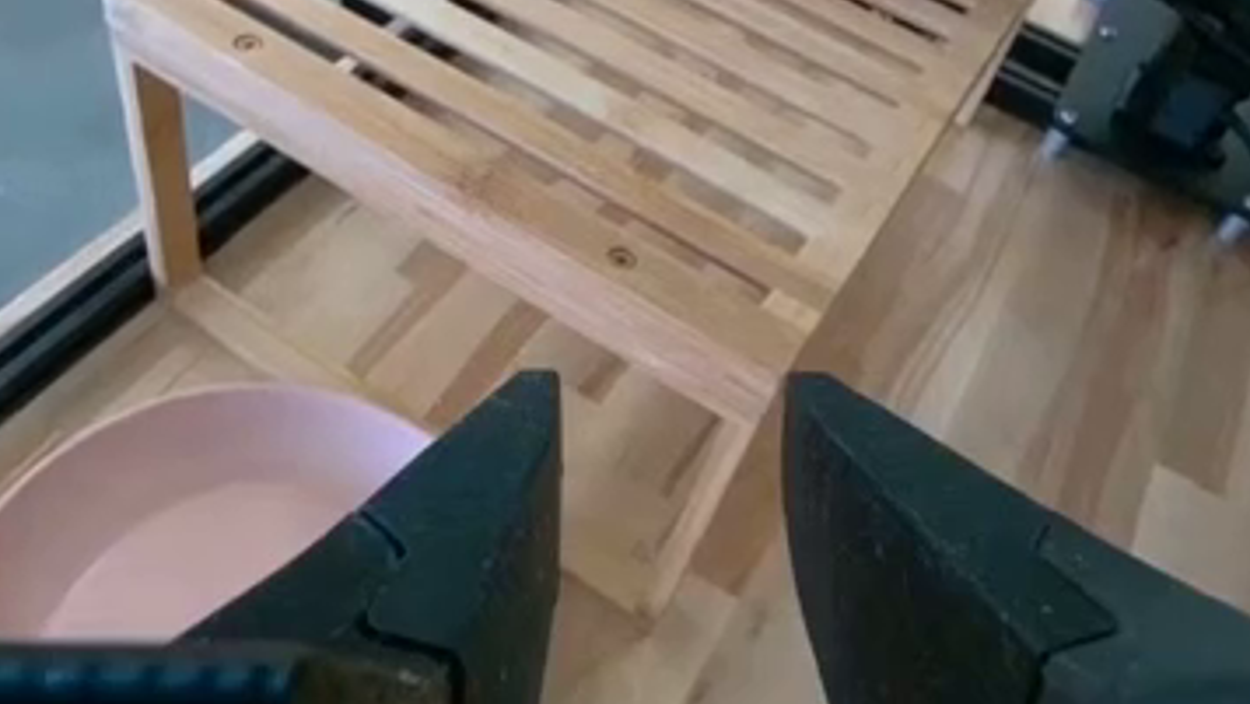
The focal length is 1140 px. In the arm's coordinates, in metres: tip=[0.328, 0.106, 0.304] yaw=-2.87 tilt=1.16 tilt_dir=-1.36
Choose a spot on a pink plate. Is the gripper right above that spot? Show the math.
Pink plate: pixel (183, 499)
Spot straight below the gripper: below the picture
Offset right in the picture ≈ -0.122 m
Offset up in the picture ≈ 0.174 m
Picture right, in the arm's axes = (cos(yaw), sin(yaw)) = (cos(-2.87), sin(-2.87)) = (-0.963, -0.268)
Picture up, in the arm's axes = (-sin(yaw), cos(yaw)) = (0.268, -0.963)
Move = offset right × picture right + offset up × picture up = -0.122 × (-0.963, -0.268) + 0.174 × (0.268, -0.963) = (0.164, -0.135) m
New position = tip + move = (0.328, 0.106) + (0.164, -0.135) = (0.492, -0.029) m
Distance to move = √(0.164² + (-0.135)²) = 0.212 m
Lined up (within 0.02 m)? 0.212 ≥ 0.02, so no
